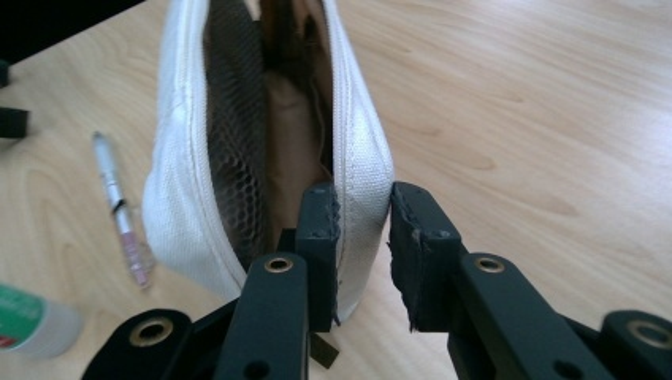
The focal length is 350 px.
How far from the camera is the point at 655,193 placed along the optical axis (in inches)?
7.45

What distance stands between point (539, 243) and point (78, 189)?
29.8 cm

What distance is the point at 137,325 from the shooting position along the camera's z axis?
0.188 ft

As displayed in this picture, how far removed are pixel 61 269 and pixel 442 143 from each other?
0.250 m

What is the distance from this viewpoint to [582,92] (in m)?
0.238

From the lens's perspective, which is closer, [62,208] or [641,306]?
[641,306]

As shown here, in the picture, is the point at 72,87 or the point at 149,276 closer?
the point at 149,276

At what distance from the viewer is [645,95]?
0.230 meters

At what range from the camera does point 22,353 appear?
164 mm

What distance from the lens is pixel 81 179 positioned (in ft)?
0.810

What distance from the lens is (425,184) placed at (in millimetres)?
211

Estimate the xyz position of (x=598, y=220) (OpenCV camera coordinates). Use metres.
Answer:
(0.142, 0.017, 0.184)

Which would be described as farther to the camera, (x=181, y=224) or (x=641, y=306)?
(x=641, y=306)

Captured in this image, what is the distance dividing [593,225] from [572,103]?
9.6 centimetres

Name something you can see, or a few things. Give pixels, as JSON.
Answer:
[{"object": "white pouch", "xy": [262, 135]}]

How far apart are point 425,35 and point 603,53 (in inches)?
5.25

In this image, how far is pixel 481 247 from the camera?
0.184 m

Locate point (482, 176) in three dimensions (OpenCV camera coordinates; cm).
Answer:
(8.9, -0.8, 20.9)
